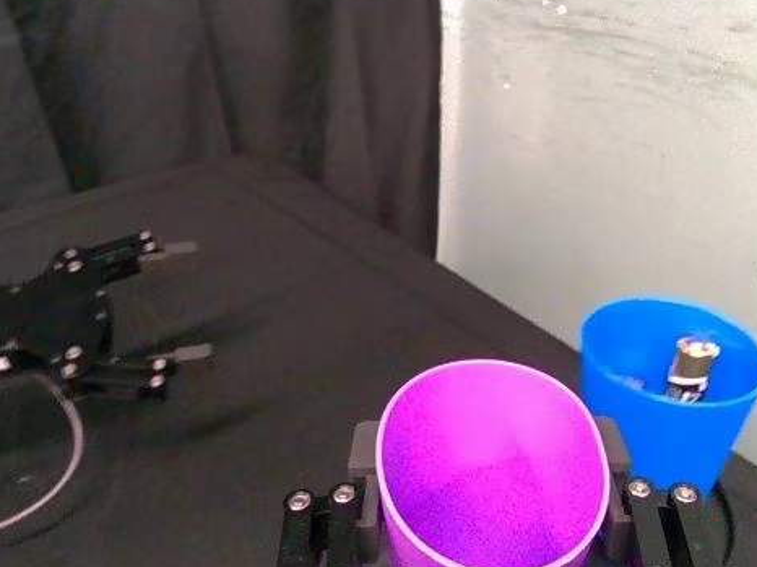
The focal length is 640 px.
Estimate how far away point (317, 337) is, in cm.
51.5
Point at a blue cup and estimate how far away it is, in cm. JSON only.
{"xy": [676, 406], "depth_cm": 19.6}
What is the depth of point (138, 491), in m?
0.38
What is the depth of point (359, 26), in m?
0.85
